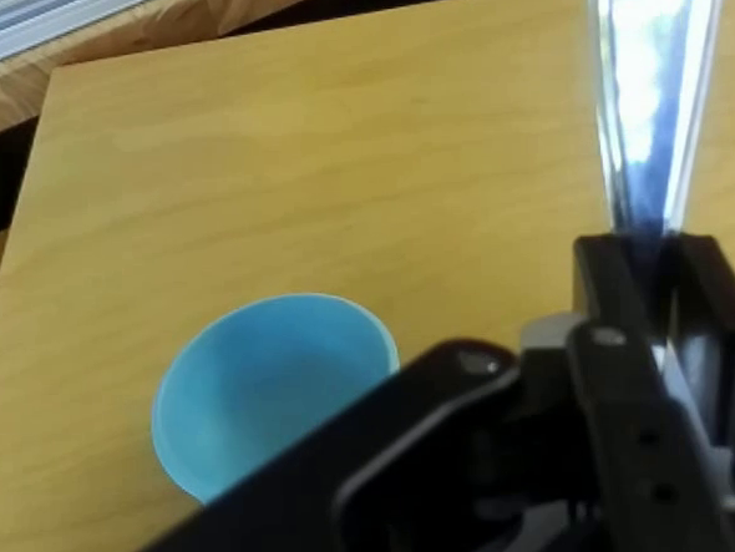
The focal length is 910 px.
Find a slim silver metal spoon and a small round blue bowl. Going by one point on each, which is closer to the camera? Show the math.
Slim silver metal spoon: at (660, 19), depth ≈ 15.8 cm
Small round blue bowl: at (264, 385), depth ≈ 28.2 cm
Compare the depths: 15.8 < 28.2
Closer to the camera: slim silver metal spoon
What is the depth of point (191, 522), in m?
0.092
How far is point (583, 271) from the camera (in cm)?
15.6
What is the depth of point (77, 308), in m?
0.329
